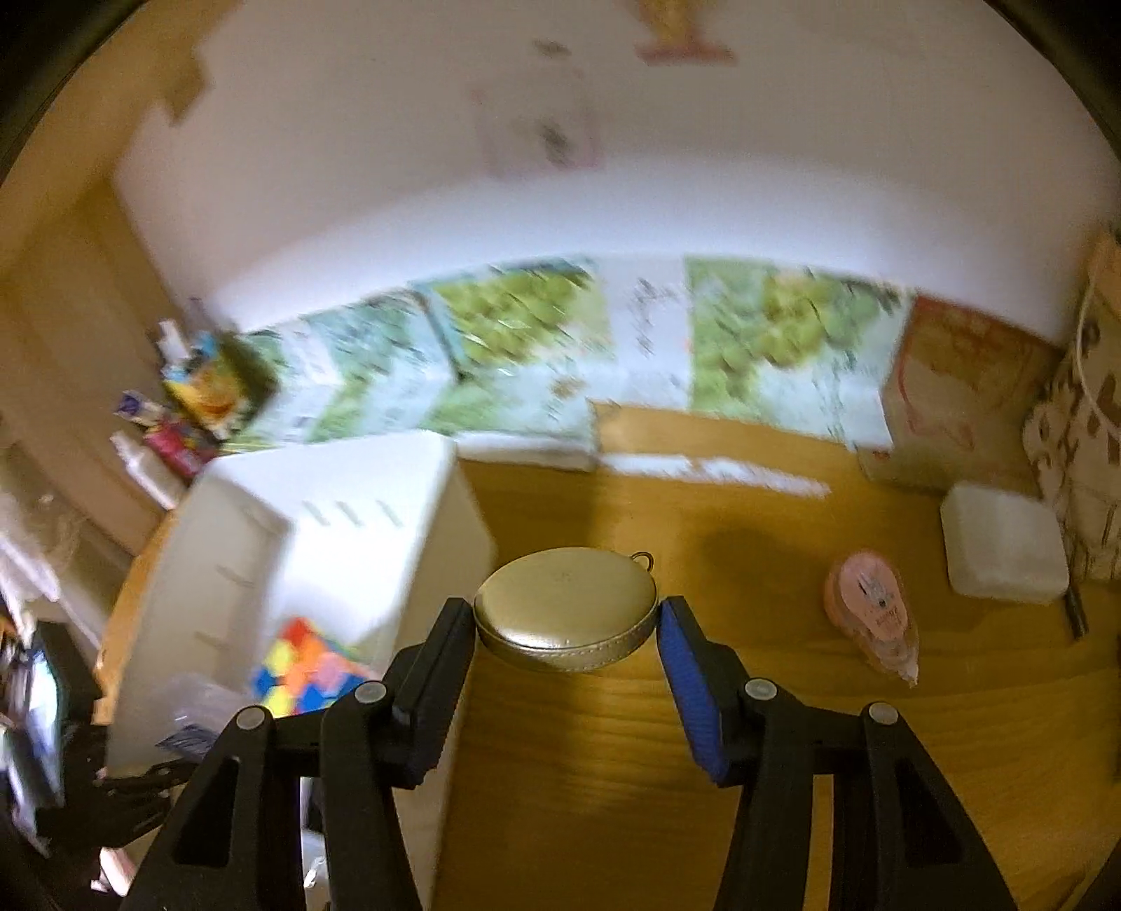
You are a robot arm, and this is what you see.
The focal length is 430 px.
Give your best guess for how wide the round gold case is. Tell me briefly.
Answer:
4.9 centimetres, roughly.
How distant is the round gold case at (566, 607) from the pink correction-tape dispenser at (873, 610)? Tell me briefly.
Answer:
Roughly 17.9 centimetres.
Can you tell me whether the pink correction-tape dispenser or the round gold case is closer to the camera? Tell me briefly.
Answer:
The round gold case is the nearer one.
What's the depth to the wooden table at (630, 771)? Tell me briefly.
Answer:
About 18.1 centimetres.
Estimate depth: the bin. Tell me briefly.
Answer:
I'd estimate 30.9 centimetres.
